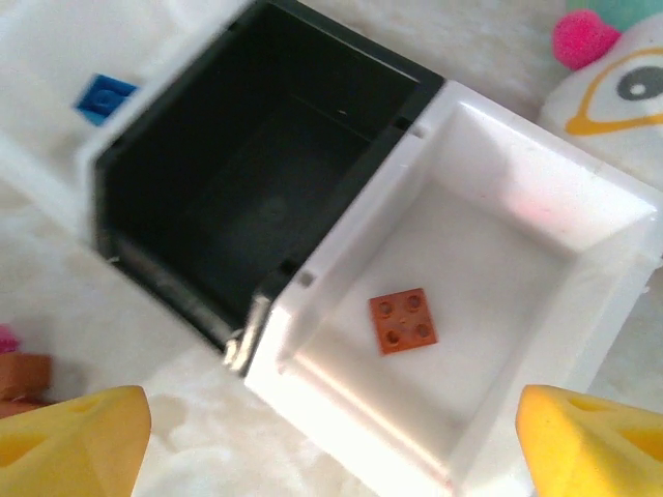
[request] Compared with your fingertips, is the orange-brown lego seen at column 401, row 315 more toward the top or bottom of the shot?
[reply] top
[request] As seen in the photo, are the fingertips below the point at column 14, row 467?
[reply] no
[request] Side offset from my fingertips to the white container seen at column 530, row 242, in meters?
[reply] right 0.123 m
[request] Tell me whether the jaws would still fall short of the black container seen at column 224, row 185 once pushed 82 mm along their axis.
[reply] yes
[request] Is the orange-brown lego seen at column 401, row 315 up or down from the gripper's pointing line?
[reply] down
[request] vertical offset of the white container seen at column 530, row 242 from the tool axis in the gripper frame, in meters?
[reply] down 0.031 m
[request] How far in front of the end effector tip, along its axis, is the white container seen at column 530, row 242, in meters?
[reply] 0.159 m
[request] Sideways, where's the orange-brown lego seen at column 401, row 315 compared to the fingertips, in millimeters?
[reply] right 38 mm
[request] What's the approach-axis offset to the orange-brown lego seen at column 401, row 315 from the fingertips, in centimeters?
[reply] 11.8 cm
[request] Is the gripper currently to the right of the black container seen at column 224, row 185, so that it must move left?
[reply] yes
